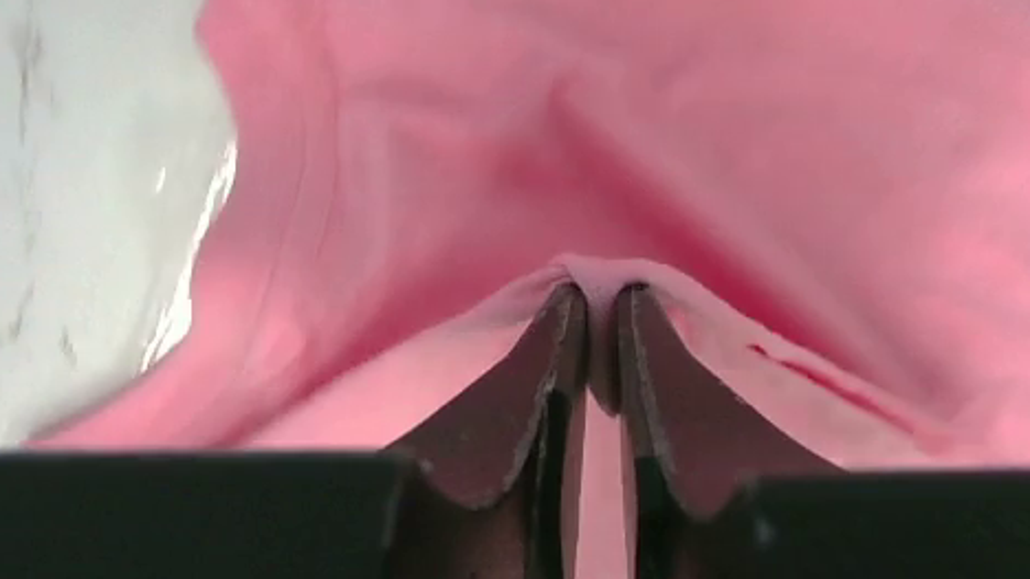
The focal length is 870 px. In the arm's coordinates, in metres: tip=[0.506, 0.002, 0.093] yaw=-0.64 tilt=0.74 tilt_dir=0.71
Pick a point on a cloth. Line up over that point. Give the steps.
Cloth: at (813, 1)
Where the gripper would land: (545, 225)
Offset right in the image ~ 0.070 m
Offset up in the image ~ 0.057 m
Image right, in the arm's axes = (cos(yaw), sin(yaw)) = (cos(-0.64), sin(-0.64)) = (0.802, -0.597)
Image up, in the arm's axes = (-sin(yaw), cos(yaw)) = (0.597, 0.802)
Move = offset right * image right + offset up * image up = 0.070 * (0.802, -0.597) + 0.057 * (0.597, 0.802) = (0.090, 0.004) m
Goal = tip + move = (0.506, 0.002) + (0.090, 0.004) = (0.596, 0.006) m
Length of the move = sqrt(0.090**2 + 0.004**2) = 0.090 m
Lined up before the move (within 0.02 m)? 0.090 >= 0.02, so no
